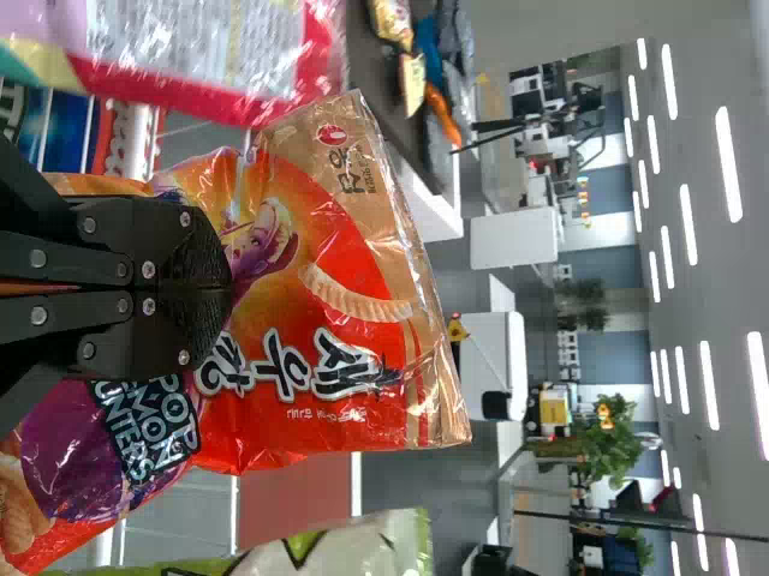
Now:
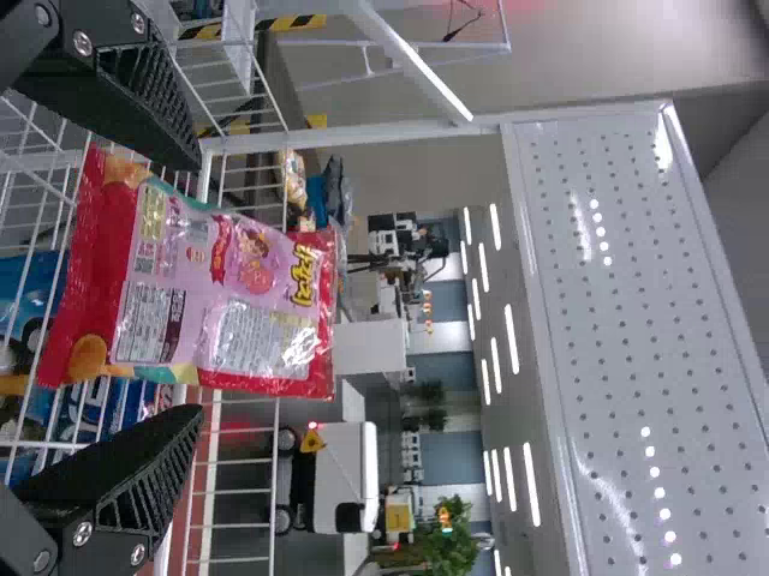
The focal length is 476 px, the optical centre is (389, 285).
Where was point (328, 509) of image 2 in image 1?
[474, 396]
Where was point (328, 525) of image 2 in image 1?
[476, 411]
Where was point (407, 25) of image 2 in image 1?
out of view
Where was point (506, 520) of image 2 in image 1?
[676, 421]
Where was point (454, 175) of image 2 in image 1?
out of view
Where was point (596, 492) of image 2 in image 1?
out of view
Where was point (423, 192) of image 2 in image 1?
[568, 30]
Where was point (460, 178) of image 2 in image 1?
out of view
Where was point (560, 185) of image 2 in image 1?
out of view
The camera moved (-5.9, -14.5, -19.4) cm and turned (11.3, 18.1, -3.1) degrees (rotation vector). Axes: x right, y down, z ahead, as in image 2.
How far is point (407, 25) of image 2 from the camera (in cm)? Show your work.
In image 1: out of view, so can't triangulate
Estimated depth ≈ 215.6 cm
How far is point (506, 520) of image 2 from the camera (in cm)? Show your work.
In image 1: (676, 421)
Lens distortion: small
With the camera's turn undone = (676, 421) rotated by (-11.3, -18.1, 3.1) degrees = (503, 517)
Shift in x = 503 - 506 = -3 px, too small to triangulate
Estimated depth ≈ 730.1 cm
